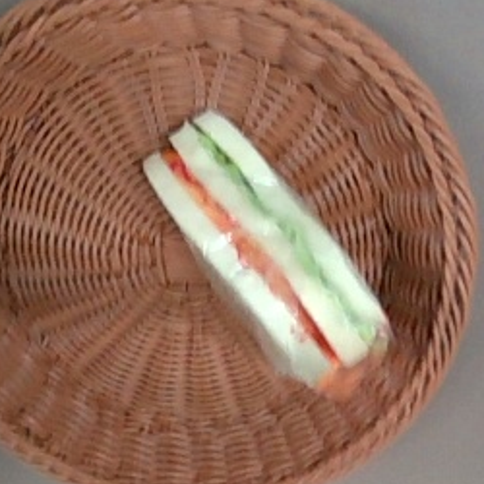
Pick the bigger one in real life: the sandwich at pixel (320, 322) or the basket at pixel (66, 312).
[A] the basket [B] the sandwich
[A] the basket
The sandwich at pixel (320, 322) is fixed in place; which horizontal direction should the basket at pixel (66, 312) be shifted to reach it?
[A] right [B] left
[A] right
